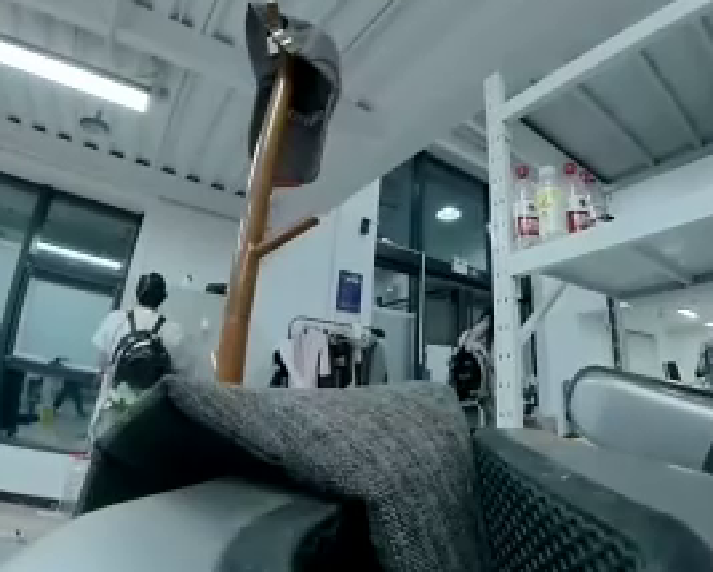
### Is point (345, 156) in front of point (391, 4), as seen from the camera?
nope

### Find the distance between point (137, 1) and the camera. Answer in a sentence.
From the lens, point (137, 1) is about 1.78m away.

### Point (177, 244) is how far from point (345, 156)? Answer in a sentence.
The distance of point (345, 156) from point (177, 244) is about 1.78m.

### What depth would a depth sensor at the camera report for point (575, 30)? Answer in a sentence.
Point (575, 30) sits 1.59m from the camera.

